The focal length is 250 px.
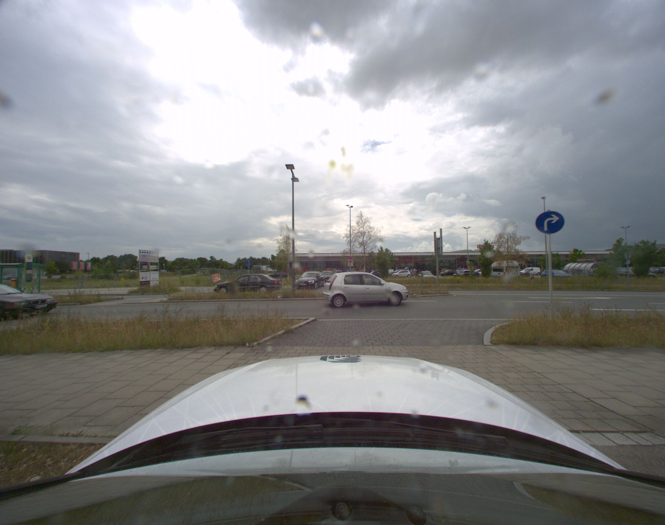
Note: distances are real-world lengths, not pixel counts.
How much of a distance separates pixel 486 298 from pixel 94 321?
15083 millimetres

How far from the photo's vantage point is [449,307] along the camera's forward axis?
32.9 ft

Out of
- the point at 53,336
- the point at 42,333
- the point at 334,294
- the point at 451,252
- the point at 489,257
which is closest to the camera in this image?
the point at 53,336

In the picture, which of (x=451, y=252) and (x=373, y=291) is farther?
(x=451, y=252)

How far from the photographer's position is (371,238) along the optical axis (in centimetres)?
2854

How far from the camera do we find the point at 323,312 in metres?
9.42

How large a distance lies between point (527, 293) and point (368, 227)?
16640 millimetres

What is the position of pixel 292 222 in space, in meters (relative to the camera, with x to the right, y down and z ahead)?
(-2.54, -2.18, 14.10)

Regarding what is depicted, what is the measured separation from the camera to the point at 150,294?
19017 millimetres

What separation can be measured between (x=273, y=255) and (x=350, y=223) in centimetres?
3176

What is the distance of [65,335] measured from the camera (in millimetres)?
5747

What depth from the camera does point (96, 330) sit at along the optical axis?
18.8ft

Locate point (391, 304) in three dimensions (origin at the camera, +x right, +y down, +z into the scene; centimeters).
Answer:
(241, 189, 1096)

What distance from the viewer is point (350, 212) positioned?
34.3 m

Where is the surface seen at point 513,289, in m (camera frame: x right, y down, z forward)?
(12.93, 2.04, 18.25)

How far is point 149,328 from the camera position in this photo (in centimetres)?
623

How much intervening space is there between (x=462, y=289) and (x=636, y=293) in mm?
9498

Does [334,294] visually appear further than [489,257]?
No

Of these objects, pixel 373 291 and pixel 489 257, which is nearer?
pixel 373 291

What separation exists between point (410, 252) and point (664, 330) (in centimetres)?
6588

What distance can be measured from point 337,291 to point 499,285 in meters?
15.3

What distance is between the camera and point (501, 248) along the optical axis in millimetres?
25787

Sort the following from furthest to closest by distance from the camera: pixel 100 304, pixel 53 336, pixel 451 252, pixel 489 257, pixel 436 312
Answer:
pixel 451 252 → pixel 489 257 → pixel 100 304 → pixel 436 312 → pixel 53 336
